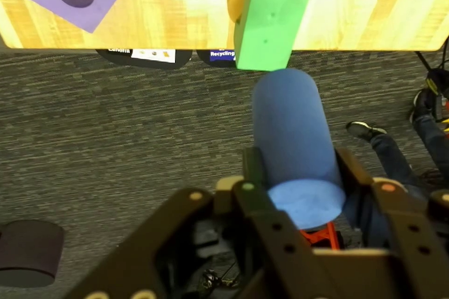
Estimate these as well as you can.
How long is the blue cylinder at (x=292, y=135) in reality?
3.2 in or so.
What's the depth of the blue cylinder at (x=292, y=135) in this frame?
6.1 in from the camera.
